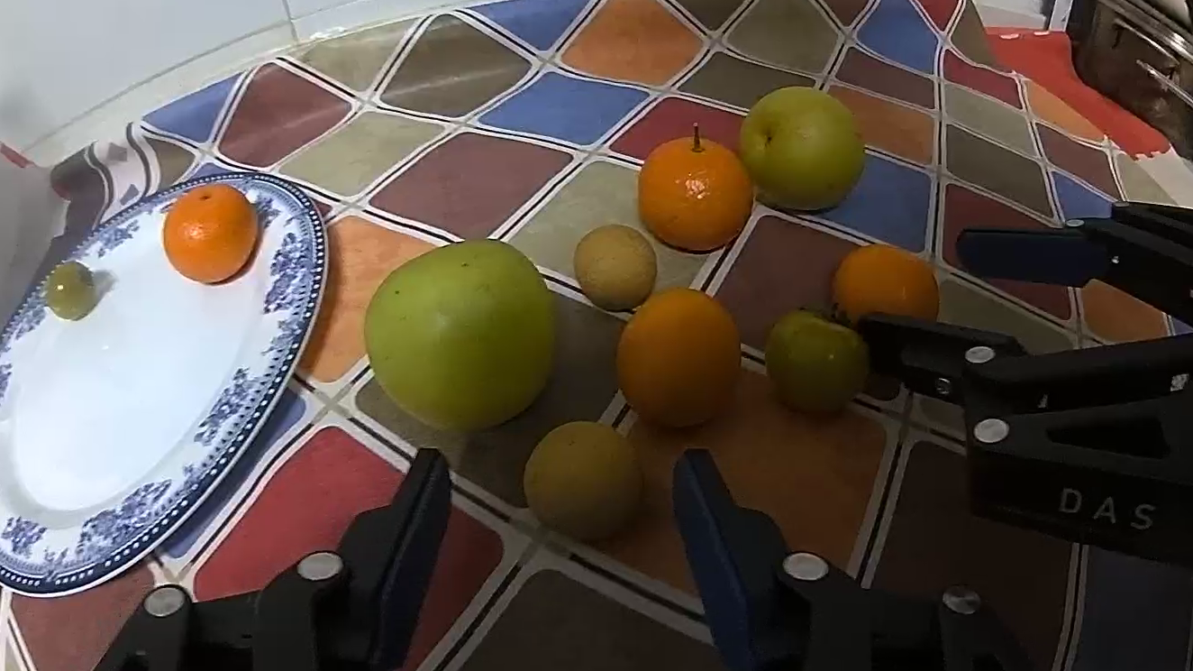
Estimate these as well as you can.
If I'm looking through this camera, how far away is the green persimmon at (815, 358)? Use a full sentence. The green persimmon at (815, 358) sits 13.2 centimetres from the camera.
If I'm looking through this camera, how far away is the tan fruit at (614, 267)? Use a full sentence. The tan fruit at (614, 267) sits 16.5 centimetres from the camera.
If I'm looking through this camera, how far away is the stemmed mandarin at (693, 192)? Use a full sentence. The stemmed mandarin at (693, 192) sits 17.4 centimetres from the camera.
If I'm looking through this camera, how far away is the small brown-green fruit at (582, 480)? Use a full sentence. The small brown-green fruit at (582, 480) sits 11.8 centimetres from the camera.
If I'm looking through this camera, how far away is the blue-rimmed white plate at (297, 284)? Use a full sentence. The blue-rimmed white plate at (297, 284) sits 18.1 centimetres from the camera.
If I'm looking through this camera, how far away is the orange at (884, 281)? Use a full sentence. The orange at (884, 281) sits 14.4 centimetres from the camera.
